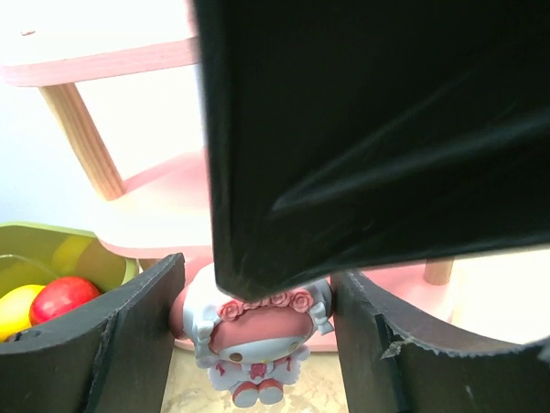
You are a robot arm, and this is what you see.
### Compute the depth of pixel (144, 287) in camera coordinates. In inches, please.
~4 in

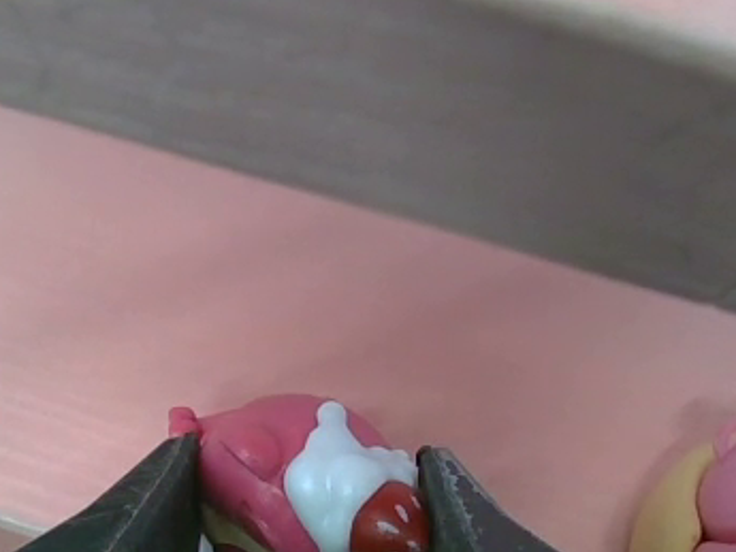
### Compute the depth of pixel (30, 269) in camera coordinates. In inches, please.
~8 in

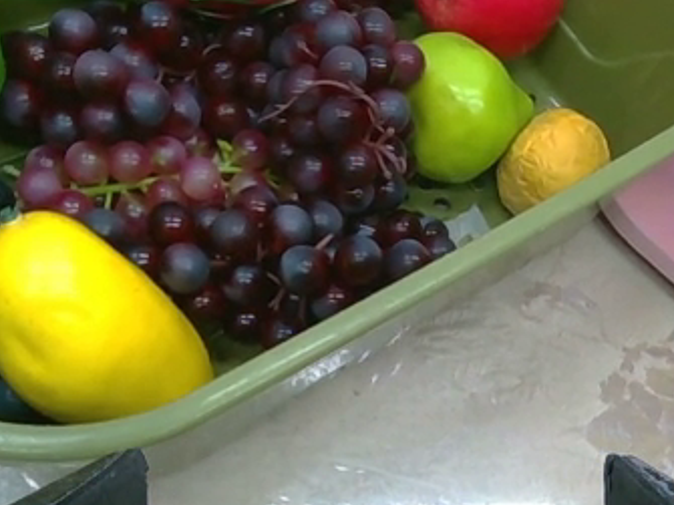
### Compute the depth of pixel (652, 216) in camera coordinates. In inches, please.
~17 in

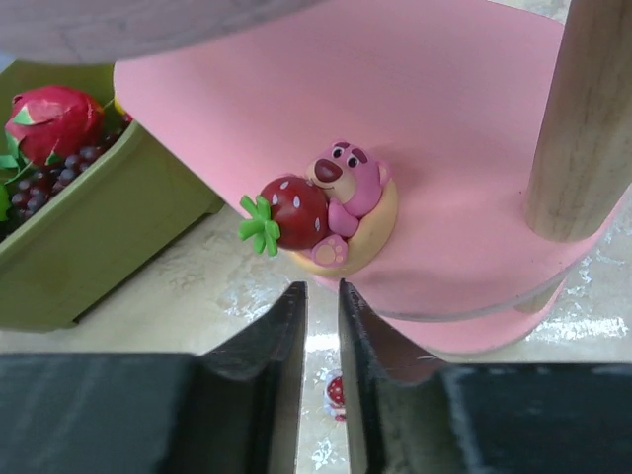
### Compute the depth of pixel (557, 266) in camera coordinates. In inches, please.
~6 in

